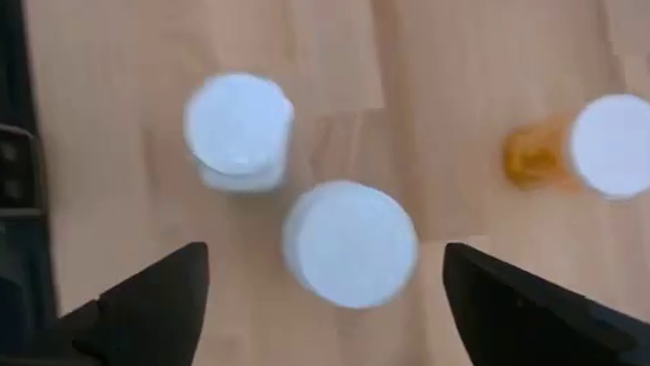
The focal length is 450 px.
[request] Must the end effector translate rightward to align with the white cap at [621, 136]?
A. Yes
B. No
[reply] A
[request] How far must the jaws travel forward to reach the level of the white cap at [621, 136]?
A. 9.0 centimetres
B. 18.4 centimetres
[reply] A
